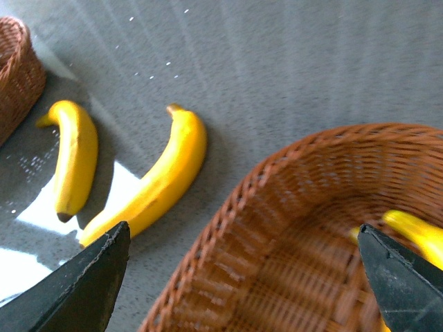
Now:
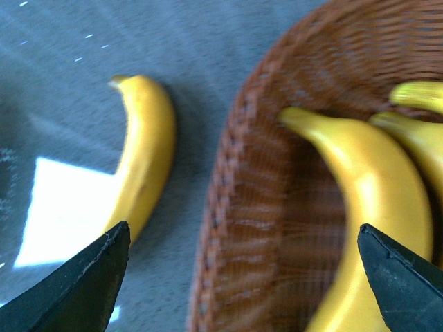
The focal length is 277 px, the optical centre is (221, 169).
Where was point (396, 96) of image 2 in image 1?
[388, 218]
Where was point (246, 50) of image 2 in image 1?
[284, 127]
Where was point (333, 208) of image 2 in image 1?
[298, 286]
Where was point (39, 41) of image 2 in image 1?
[129, 50]
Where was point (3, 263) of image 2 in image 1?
[15, 211]
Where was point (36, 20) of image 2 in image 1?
[135, 35]
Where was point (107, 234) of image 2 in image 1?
on the gripper
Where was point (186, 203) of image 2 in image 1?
[183, 229]
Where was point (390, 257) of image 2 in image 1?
on the gripper
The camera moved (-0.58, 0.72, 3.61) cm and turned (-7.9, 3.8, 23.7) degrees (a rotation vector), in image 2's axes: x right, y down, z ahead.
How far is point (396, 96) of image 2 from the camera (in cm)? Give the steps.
Same point in image 1: (388, 218)
Lens distortion: small
Without the rotation = (388, 218) rotated by (7.9, -3.8, -23.7) degrees = (362, 115)
Disparity in x = 362 - 396 = -34 px
Pixels from centre = 362 - 221 = 141 px
Depth = (focal length * move right - pixels from centre * move ahead) / disparity = (277 * (-0.58) - 141 * 3.61) / (-34) = (-160.66 - 509.01) / (-34) = -669.67 / (-34) = 19.7 cm
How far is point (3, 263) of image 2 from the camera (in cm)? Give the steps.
Same point in image 1: (15, 211)
Lens distortion: small
Without the rotation = (15, 211) rotated by (7.9, -3.8, -23.7) degrees = (21, 259)
Disparity in x = 21 - 3 = 18 px
Pixels from centre = 21 - 221 = -200 px
Depth = (focal length * move right - pixels from centre * move ahead) / disparity = (277 * (-0.58) - (-200) * 3.61) / 18 = (-160.66 - (-722)) / 18 = 561.34 / 18 = 31.2 cm
